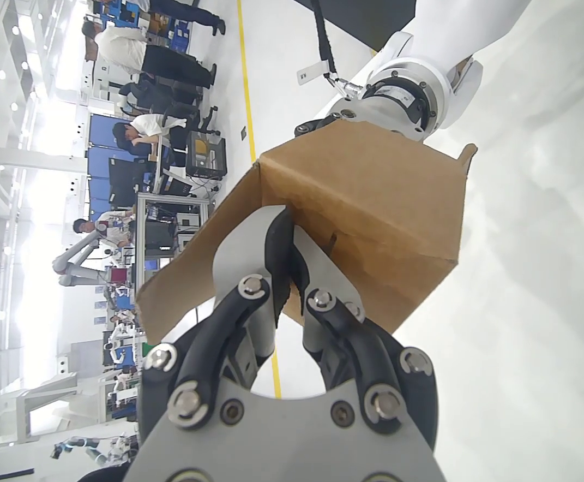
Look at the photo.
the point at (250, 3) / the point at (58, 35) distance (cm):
623
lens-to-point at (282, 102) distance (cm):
204
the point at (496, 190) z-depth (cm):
37
